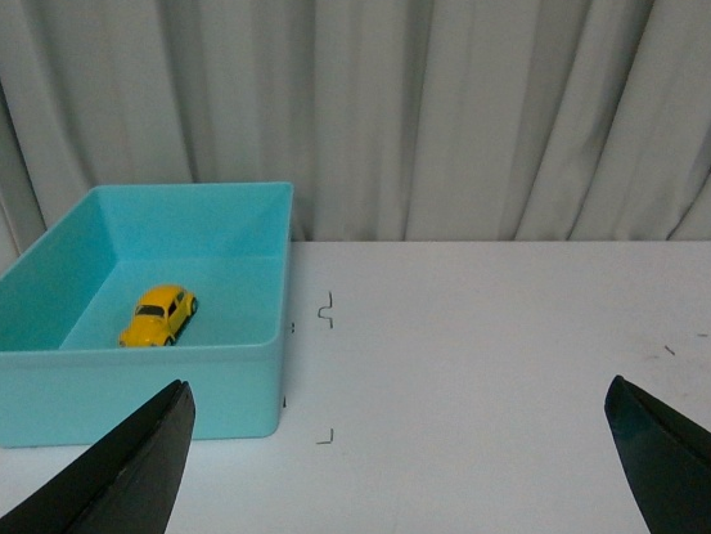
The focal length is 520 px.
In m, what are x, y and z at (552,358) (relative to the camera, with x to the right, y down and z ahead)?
(0.195, 0.091, 0.510)

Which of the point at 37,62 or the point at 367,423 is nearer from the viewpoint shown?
the point at 367,423

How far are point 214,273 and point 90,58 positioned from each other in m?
0.263

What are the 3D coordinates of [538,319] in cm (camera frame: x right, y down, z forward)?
(20.0, 5.8, 56.6)

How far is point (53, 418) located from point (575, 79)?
590 mm

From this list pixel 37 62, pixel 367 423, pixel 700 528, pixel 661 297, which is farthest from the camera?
pixel 661 297

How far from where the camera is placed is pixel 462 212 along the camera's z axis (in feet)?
2.105

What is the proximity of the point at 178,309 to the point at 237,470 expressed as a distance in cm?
17.4

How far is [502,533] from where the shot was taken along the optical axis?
35.1cm

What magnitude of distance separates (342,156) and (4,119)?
0.375m

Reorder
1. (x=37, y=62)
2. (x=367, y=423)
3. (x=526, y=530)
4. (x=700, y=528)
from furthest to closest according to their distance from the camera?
1. (x=37, y=62)
2. (x=367, y=423)
3. (x=526, y=530)
4. (x=700, y=528)

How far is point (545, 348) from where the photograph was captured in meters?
0.524

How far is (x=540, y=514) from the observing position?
36.4 cm

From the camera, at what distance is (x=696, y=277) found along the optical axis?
2.145ft

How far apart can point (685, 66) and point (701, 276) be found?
0.858 feet

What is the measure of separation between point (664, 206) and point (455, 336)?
12.98 inches

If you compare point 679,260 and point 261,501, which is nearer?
point 261,501

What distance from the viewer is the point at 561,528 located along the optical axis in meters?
0.356

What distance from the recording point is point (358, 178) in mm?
612

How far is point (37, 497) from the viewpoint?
2.59 inches

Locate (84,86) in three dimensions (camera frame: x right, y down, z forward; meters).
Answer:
(-0.292, -0.194, 0.546)

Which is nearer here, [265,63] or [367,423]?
[367,423]

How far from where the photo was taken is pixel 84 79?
1.776 ft
